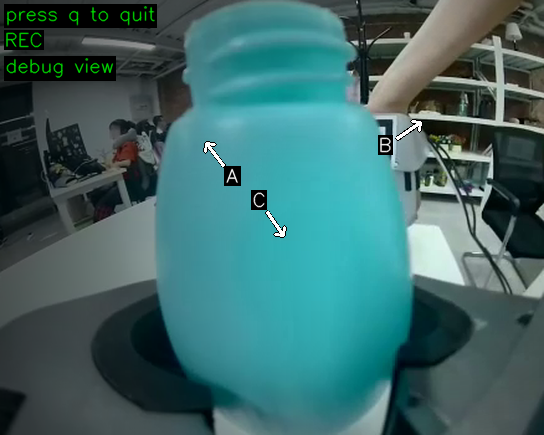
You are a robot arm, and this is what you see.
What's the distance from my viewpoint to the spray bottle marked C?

About 48 mm.

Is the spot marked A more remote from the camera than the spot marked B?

No.

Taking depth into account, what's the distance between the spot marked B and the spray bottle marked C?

About 2771 mm.

